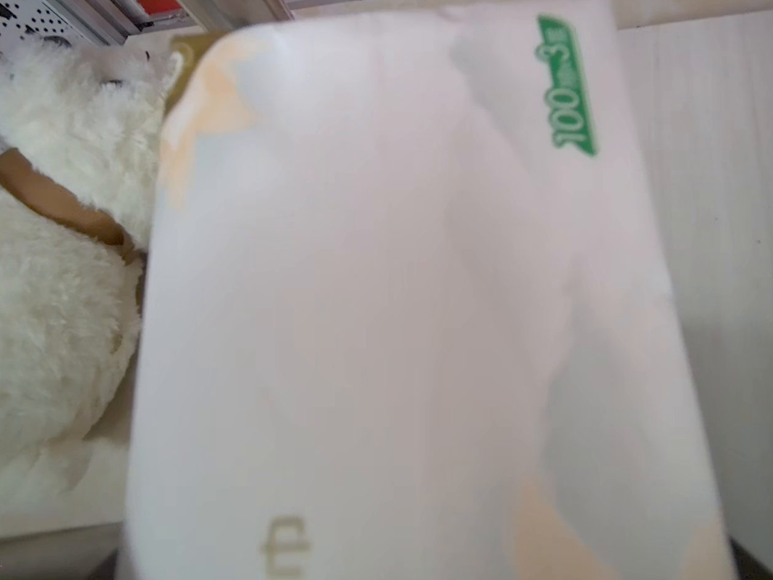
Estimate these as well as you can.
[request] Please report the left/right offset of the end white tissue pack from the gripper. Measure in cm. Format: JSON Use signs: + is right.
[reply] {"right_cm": 0.6}
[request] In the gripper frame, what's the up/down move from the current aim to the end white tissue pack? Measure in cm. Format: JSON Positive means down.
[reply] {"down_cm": -7.2}
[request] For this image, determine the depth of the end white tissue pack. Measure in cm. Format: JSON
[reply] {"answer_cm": 6.7}
